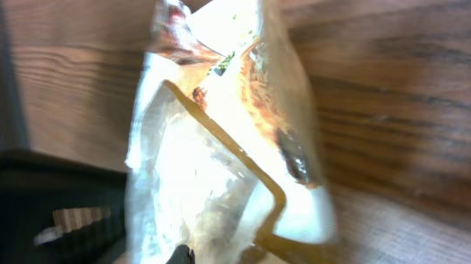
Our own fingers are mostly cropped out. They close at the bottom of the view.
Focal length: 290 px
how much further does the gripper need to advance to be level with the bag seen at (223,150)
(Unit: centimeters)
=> 3.7
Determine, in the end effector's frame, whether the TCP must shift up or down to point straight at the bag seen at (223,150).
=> up
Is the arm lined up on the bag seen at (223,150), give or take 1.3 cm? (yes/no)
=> no
